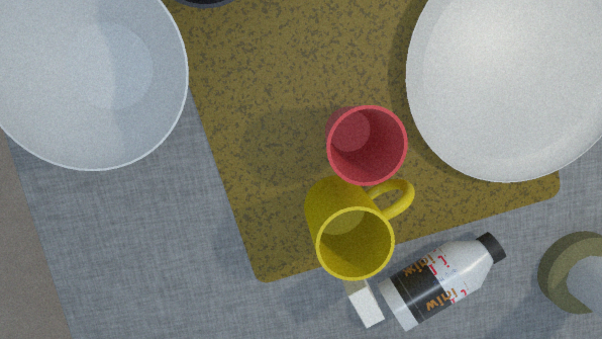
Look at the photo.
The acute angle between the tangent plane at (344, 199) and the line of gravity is 0°.
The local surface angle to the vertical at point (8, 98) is 25°.
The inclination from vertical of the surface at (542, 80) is 90°.
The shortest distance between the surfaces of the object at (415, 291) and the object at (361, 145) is 4.8 inches.
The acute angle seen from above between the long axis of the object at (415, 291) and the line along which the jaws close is 34°.
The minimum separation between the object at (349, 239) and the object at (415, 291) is 2.3 inches.
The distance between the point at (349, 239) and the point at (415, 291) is 3.2 inches.
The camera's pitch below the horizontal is 75°.
